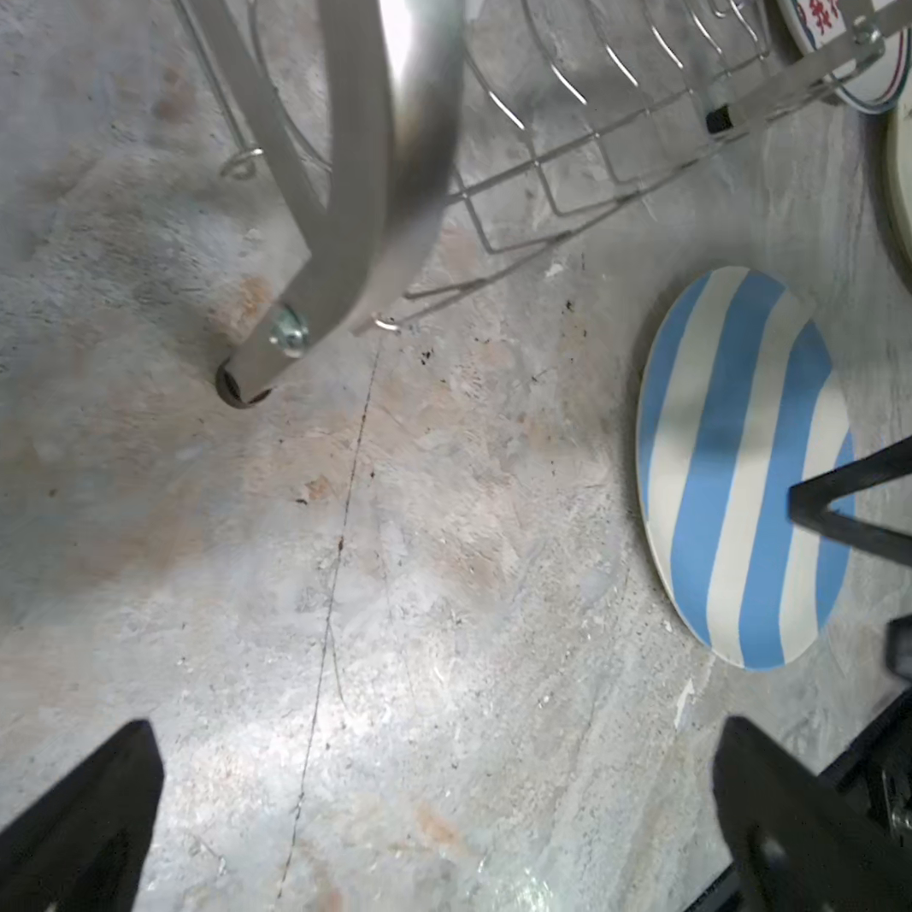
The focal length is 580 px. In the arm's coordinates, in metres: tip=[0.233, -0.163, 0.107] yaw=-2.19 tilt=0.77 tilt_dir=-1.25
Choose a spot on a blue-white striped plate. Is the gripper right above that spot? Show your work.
Blue-white striped plate: at (738, 464)
Going straight down, the gripper lands at: (268, 625)
Gap right in the image ≈ 0.257 m
Gap up in the image ≈ 0.054 m
Image right, in the arm's axes = (cos(yaw), sin(yaw)) = (cos(-2.19), sin(-2.19)) = (-0.580, -0.814)
Image up, in the arm's axes = (-sin(yaw), cos(yaw)) = (0.814, -0.580)
Move = gap right * image right + gap up * image up = 0.257 * (-0.580, -0.814) + 0.054 * (0.814, -0.580) = (-0.105, -0.241) m
Target = tip + move = (0.233, -0.163) + (-0.105, -0.241) = (0.128, -0.404) m
Distance to move = sqrt((-0.105)^2 + (-0.241)^2) = 0.263 m
Lined up (within 0.02 m)? 0.263 >= 0.02, so no
